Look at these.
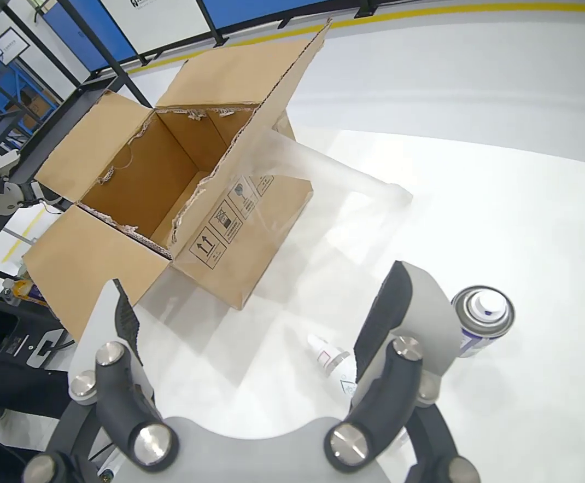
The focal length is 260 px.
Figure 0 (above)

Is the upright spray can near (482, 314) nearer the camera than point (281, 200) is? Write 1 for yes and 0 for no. 1
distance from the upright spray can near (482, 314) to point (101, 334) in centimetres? Approx. 23.9 cm.
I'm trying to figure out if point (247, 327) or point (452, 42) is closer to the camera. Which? Point (247, 327).
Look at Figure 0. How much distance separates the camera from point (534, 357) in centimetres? Approx. 25.9 cm.
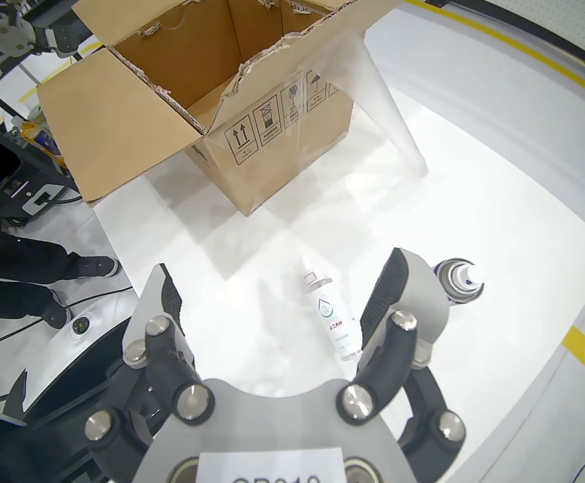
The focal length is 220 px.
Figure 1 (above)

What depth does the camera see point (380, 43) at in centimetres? Approx. 126.3 cm.
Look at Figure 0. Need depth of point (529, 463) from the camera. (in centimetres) Approx. 22.1 cm.
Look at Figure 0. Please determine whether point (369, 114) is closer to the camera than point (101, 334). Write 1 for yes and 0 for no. 0
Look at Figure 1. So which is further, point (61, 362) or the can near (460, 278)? Point (61, 362).
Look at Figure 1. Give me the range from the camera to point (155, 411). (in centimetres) Approx. 52.0 cm.
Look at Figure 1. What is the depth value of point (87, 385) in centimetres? Approx. 54.1 cm.
